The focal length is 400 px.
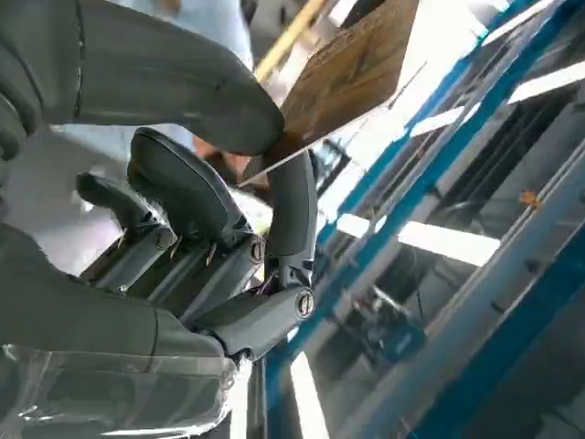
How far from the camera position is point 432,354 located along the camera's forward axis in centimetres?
200.2

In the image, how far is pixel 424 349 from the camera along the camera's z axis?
2.00m

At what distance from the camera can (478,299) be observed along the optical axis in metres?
1.97

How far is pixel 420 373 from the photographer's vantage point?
6.658 feet

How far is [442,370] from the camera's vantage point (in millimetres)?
2050

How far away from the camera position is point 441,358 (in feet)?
6.63

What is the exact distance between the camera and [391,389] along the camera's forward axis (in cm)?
205.4

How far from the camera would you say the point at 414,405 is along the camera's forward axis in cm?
208.2
